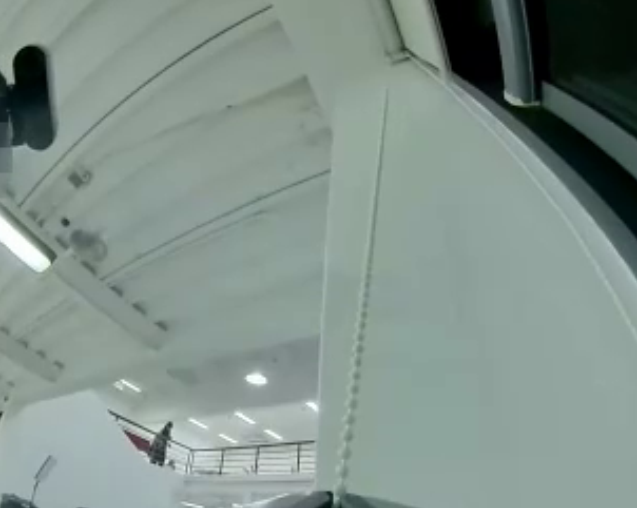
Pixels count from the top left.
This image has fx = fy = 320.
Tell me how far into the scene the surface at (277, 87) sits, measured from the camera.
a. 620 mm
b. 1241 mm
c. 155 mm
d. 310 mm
b
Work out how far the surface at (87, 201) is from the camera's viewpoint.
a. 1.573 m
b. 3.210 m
a
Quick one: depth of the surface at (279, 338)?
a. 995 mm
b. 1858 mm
b
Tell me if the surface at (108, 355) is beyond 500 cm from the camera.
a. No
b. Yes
a
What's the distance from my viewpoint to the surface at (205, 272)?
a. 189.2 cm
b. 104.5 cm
a
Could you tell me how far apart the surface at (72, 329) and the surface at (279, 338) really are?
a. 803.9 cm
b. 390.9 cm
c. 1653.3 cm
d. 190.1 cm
d
